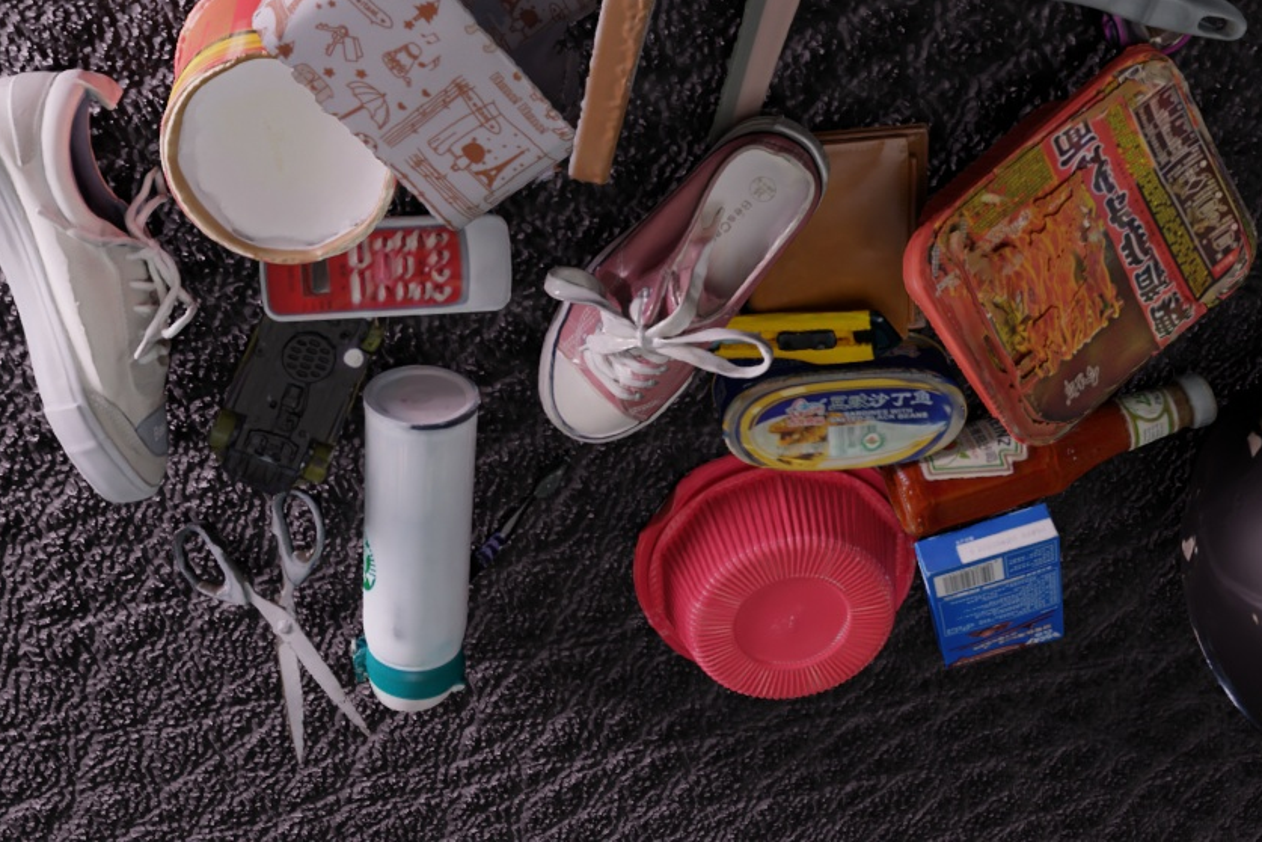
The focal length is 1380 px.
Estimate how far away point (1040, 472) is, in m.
0.831
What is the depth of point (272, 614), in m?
0.853
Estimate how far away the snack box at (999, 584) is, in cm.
89.9
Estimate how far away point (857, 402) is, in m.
0.808
